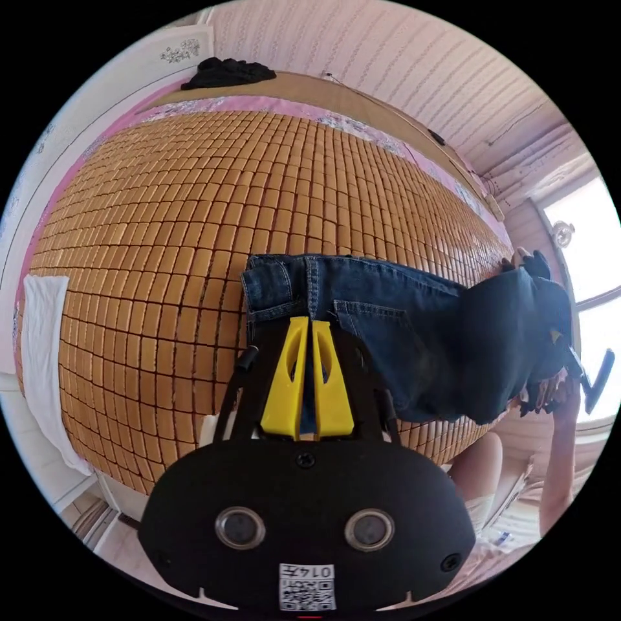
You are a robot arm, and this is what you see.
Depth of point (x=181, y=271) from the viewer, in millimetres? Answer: 192 millimetres
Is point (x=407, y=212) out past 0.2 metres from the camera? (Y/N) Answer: Y
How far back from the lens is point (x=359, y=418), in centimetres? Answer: 6.2 centimetres
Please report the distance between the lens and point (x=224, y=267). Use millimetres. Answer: 210 millimetres
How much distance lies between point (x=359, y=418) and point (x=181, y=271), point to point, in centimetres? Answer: 24.5 centimetres
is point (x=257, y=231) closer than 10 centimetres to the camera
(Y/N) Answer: N
